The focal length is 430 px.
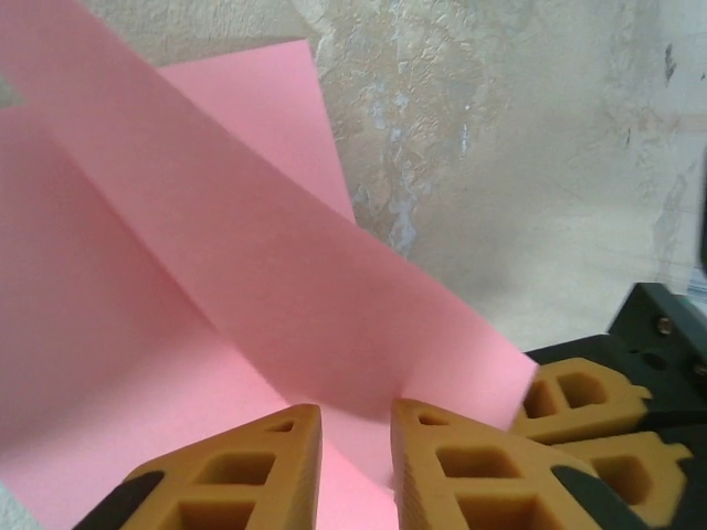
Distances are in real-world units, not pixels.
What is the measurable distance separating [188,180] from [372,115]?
6.0 centimetres

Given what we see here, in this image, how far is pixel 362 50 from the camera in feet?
0.389

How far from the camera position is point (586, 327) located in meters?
0.304

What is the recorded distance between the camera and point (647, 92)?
0.280m

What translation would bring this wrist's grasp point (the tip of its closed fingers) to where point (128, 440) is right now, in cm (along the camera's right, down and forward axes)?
(-5.2, 0.7, 0.5)

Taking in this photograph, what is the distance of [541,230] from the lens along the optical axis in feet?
0.721

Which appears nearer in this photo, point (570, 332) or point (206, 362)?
point (206, 362)

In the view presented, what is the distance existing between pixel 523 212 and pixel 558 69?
0.066m

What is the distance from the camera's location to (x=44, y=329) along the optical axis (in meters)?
0.083

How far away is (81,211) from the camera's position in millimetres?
82

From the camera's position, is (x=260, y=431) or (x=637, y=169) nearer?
(x=260, y=431)

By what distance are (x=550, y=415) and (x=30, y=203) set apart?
0.411 ft

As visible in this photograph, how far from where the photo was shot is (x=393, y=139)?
0.441ft

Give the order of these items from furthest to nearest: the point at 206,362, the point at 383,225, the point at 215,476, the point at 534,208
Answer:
the point at 534,208, the point at 383,225, the point at 206,362, the point at 215,476

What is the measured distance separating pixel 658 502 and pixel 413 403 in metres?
0.054

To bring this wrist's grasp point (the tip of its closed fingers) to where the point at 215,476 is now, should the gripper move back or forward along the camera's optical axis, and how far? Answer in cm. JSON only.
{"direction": "back", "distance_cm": 2.3}

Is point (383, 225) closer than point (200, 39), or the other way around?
point (200, 39)

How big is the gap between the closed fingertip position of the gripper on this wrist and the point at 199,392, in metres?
0.041

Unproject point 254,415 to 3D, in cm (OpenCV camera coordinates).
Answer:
(-2.6, 4.2, 11.8)

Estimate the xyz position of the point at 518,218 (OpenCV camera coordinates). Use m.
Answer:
(0.079, -0.021, 0.200)

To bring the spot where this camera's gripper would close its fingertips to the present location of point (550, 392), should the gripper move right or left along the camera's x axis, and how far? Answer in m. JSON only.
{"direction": "right", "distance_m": 0.053}

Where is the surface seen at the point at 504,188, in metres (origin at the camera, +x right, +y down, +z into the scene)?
(0.067, -0.032, 0.186)

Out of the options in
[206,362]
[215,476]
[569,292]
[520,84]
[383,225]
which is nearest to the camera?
[215,476]

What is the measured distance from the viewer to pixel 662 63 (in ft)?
0.937

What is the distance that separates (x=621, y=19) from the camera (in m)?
0.227

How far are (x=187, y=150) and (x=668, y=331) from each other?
0.451 feet
